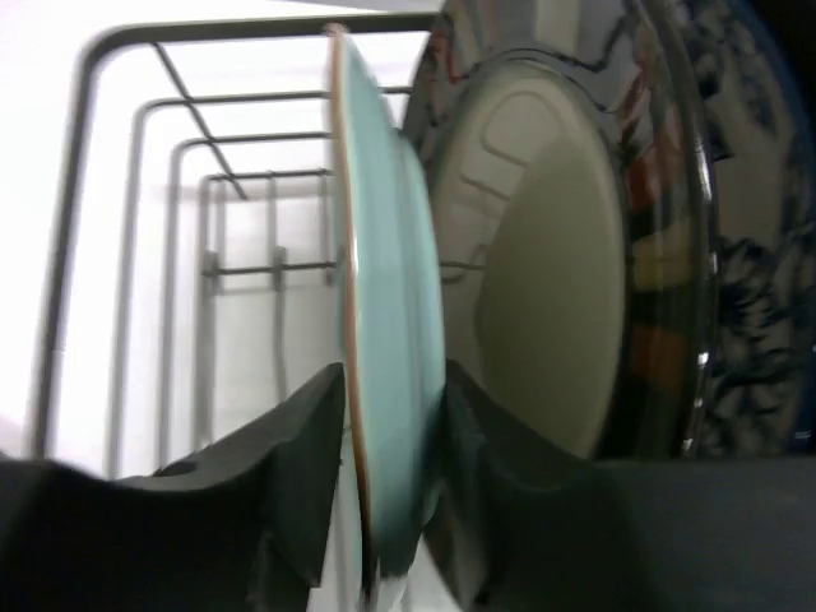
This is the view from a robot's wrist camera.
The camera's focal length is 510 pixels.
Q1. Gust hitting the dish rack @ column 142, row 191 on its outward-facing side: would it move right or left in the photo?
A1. Right.

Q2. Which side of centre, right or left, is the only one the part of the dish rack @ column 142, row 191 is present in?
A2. Left.

